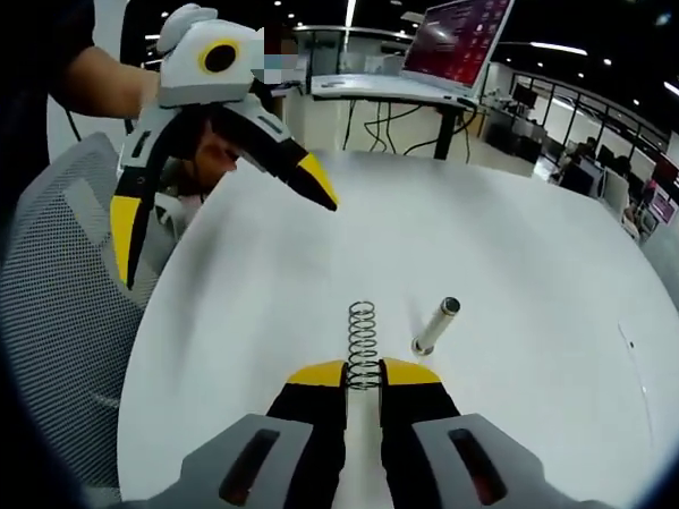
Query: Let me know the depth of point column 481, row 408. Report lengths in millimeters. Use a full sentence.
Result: In this image, the depth of point column 481, row 408 is roughly 123 mm.
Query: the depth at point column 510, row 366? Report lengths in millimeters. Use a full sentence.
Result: From the viewpoint of this photo, point column 510, row 366 is 144 mm away.
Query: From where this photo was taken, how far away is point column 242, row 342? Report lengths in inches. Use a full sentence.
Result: Point column 242, row 342 lies at roughly 6.4 in from the camera.
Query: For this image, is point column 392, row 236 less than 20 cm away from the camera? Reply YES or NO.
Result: NO
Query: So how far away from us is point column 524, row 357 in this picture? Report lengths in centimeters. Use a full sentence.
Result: From where the picture was taken, point column 524, row 357 is about 14.8 cm away.
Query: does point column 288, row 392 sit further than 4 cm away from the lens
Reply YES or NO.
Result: YES
